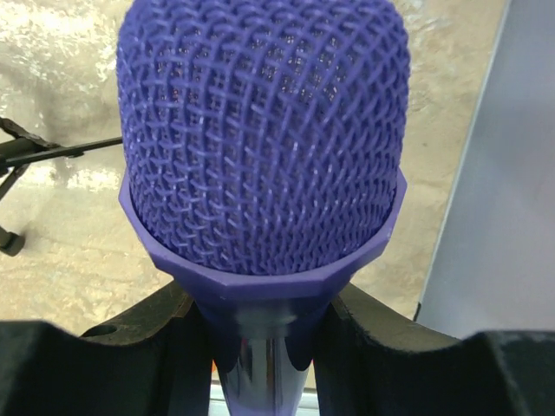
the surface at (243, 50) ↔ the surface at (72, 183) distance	26.2 cm
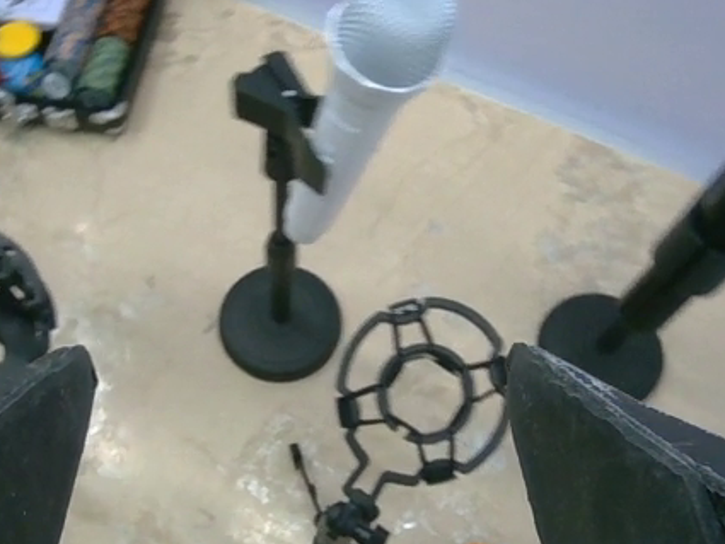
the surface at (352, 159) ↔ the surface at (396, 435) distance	32.2 cm
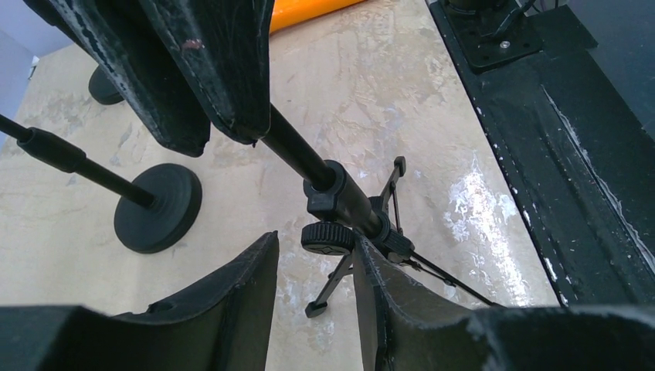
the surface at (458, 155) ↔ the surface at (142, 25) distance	29.7 cm
